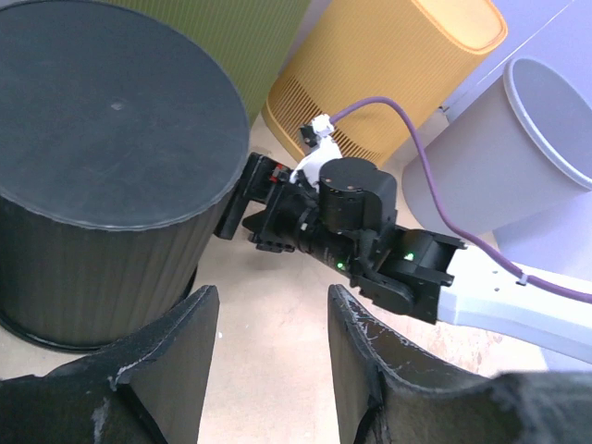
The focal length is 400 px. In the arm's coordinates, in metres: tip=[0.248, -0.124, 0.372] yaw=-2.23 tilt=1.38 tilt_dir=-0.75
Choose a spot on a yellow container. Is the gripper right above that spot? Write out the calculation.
Yellow container: at (400, 48)
Going straight down, the gripper lands at: (208, 344)
Gap right in the picture ≈ 0.203 m
Gap up in the picture ≈ 0.383 m
Picture right, in the arm's axes = (cos(yaw), sin(yaw)) = (cos(-2.23), sin(-2.23)) = (-0.612, -0.790)
Picture up, in the arm's axes = (-sin(yaw), cos(yaw)) = (0.790, -0.612)
Move = gap right · picture right + gap up · picture up = 0.203 · (-0.612, -0.790) + 0.383 · (0.790, -0.612) = (0.178, -0.395) m
Goal = tip + move = (0.248, -0.124) + (0.178, -0.395) = (0.426, -0.519) m
Distance to move = √(0.178² + (-0.395)²) = 0.433 m
Lined up (within 0.02 m)? 0.433 ≥ 0.02, so no
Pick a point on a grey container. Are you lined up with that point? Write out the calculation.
Grey container: at (92, 115)
Going straight down, the gripper lands at: (208, 344)
Gap right in the picture ≈ -0.090 m
Gap up in the picture ≈ 0.129 m
Picture right, in the arm's axes = (cos(yaw), sin(yaw)) = (cos(-2.23), sin(-2.23)) = (-0.612, -0.790)
Picture up, in the arm's axes = (-sin(yaw), cos(yaw)) = (0.790, -0.612)
Move = gap right · picture right + gap up · picture up = -0.090 · (-0.612, -0.790) + 0.129 · (0.790, -0.612) = (0.157, -0.008) m
Goal = tip + move = (0.248, -0.124) + (0.157, -0.008) = (0.405, -0.132) m
Distance to move = √(0.157² + (-0.008)²) = 0.157 m
Lined up (within 0.02 m)? 0.157 ≥ 0.02, so no
